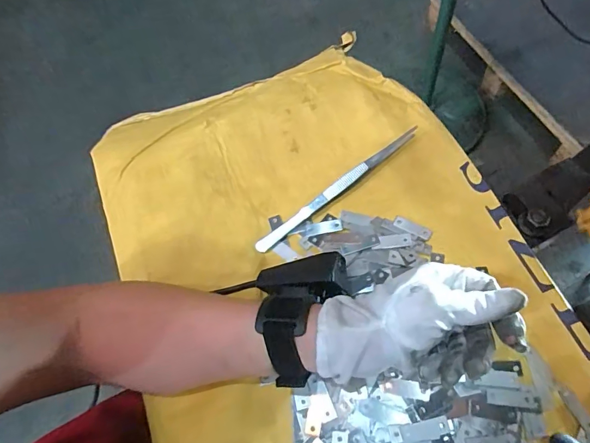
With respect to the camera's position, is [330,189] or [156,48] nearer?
[330,189]

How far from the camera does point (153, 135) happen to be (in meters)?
0.45

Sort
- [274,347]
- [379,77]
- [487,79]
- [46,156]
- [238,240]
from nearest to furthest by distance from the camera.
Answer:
[274,347], [238,240], [379,77], [487,79], [46,156]

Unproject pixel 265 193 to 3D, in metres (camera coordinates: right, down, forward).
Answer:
(-0.028, -0.027, 0.404)

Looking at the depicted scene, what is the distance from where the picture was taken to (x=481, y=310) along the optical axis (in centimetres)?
25.1

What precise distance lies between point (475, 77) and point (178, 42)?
1.24 metres

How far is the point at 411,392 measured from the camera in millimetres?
303

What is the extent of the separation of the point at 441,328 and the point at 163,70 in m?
1.87

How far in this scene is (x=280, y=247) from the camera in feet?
1.24

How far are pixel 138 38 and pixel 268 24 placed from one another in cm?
59.4

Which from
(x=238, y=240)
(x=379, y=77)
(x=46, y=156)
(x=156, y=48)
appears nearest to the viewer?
(x=238, y=240)

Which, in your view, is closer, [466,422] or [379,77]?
[466,422]

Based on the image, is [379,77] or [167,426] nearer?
[167,426]

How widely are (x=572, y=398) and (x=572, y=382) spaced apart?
1.3 centimetres

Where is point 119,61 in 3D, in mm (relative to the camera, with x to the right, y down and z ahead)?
(-762, -700, 1854)

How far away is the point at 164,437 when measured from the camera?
318 millimetres

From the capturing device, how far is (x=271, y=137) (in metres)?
0.42

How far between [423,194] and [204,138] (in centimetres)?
22.8

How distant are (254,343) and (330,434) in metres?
0.10

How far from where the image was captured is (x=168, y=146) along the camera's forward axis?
0.43 metres

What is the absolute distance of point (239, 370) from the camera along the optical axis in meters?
0.29

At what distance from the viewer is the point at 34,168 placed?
4.856 ft

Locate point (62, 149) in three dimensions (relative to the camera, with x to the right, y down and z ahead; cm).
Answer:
(-84.9, -26.3, 156.7)
